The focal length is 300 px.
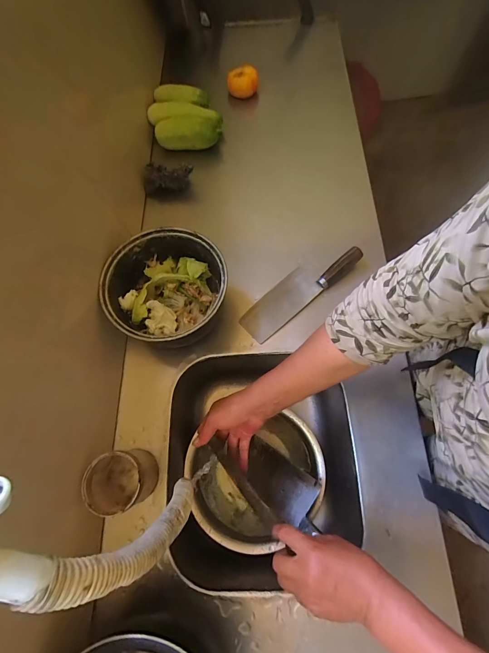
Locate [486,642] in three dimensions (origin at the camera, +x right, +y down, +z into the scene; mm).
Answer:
(799, 1042, 1004)

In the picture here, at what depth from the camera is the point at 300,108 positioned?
750mm

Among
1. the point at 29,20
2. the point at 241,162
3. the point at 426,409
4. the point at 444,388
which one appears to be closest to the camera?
the point at 444,388

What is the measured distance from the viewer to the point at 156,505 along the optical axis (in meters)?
0.481

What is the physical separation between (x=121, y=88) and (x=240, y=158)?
665 millimetres

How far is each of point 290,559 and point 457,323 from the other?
32.7cm

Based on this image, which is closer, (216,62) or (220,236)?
(220,236)

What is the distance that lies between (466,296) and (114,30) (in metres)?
1.241

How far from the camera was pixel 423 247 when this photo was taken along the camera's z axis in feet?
0.965

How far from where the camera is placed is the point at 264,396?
430 mm

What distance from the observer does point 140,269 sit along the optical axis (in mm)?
589

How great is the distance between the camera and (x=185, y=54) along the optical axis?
0.964 m

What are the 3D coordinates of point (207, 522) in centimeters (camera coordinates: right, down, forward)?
(-6.8, 35.6, 55.3)

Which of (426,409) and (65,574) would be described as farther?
(426,409)

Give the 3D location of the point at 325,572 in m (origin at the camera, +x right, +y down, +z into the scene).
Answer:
(0.088, 0.269, 0.333)

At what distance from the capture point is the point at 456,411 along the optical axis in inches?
14.54

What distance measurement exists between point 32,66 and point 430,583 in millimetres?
1775

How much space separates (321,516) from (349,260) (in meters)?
0.511

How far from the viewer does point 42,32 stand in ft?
3.169

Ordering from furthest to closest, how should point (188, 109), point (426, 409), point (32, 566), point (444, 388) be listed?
point (188, 109) → point (426, 409) → point (444, 388) → point (32, 566)

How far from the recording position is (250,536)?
0.556 m

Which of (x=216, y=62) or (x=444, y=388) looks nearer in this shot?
(x=444, y=388)

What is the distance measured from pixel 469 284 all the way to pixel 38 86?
1.562 m
